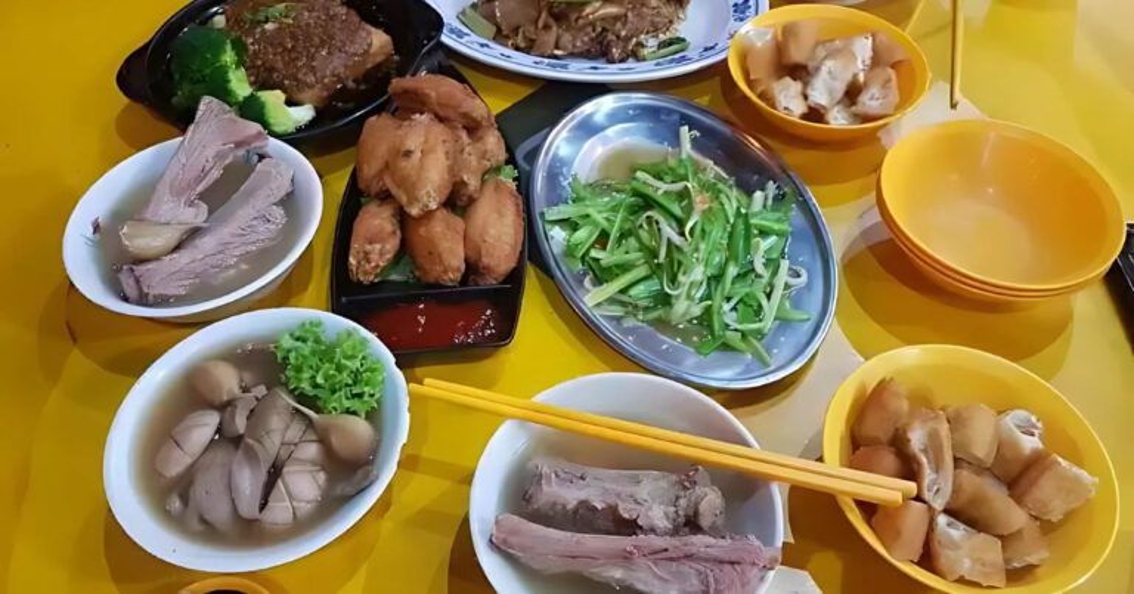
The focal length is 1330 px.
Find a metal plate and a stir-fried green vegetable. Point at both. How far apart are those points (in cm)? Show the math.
Metal plate: at (749, 176), depth ≈ 83.0 cm
Stir-fried green vegetable: at (685, 250), depth ≈ 76.0 cm
Gap across the image ≈ 6.7 cm
Depth gap = 83.0 - 76.0 = 7.0 cm
Straight-line distance = √(gap across the image² + depth gap²) = √(6.7² + 7.0²) = 9.7 cm
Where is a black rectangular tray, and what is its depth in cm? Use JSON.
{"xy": [414, 291], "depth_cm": 72.4}
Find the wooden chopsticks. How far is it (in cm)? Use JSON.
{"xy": [679, 445], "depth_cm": 62.7}
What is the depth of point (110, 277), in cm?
70.0
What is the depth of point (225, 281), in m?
0.717
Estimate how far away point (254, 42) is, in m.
0.826
